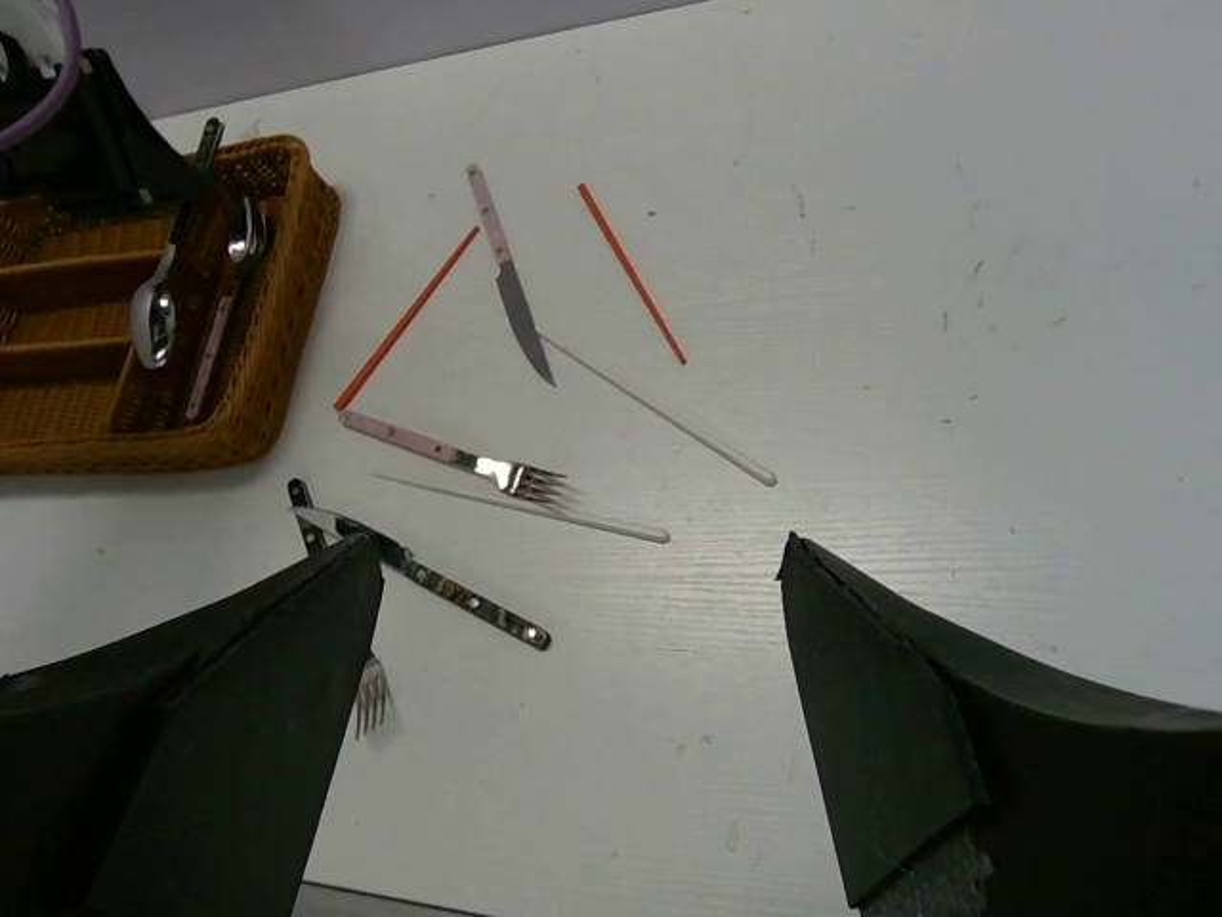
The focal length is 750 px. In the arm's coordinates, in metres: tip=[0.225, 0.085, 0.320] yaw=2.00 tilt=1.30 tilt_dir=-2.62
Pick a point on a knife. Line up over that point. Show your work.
Knife: at (396, 554)
Spot straight below the gripper: (770, 705)
Offset right in the image ≈ -0.250 m
Offset up in the image ≈ 0.106 m
Image right, in the arm's axes = (cos(yaw), sin(yaw)) = (cos(2.00), sin(2.00)) = (-0.416, 0.909)
Image up, in the arm's axes = (-sin(yaw), cos(yaw)) = (-0.909, -0.416)
Move = offset right × image right + offset up × image up = -0.250 × (-0.416, 0.909) + 0.106 × (-0.909, -0.416) = (0.008, -0.271) m
Target = tip + move = (0.225, 0.085) + (0.008, -0.271) = (0.233, -0.186) m
Distance to move = √(0.008² + (-0.271)²) = 0.271 m
Already lined up (within 0.02 m)? 0.271 ≥ 0.02, so no
